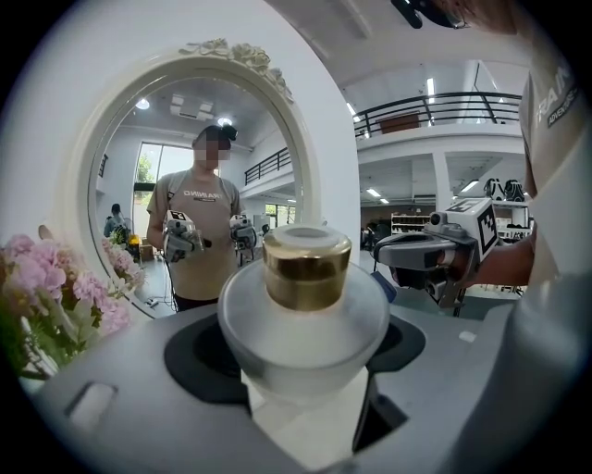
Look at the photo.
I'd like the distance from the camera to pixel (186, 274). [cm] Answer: 52.2 centimeters.
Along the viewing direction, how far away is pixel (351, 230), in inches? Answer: 29.5 inches.
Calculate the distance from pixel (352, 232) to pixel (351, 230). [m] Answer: 0.022 meters.
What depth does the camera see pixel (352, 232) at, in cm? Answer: 76.0 centimeters.
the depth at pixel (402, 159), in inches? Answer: 79.4 inches.
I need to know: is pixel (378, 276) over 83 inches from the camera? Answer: No.
